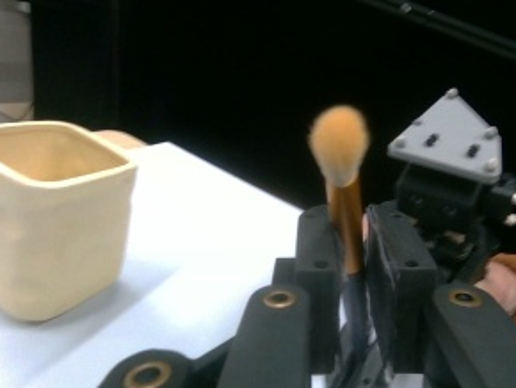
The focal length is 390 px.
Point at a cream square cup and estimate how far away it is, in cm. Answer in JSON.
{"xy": [32, 218], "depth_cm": 21.8}
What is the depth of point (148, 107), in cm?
131.8
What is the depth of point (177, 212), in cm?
43.9
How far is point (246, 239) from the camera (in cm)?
44.4
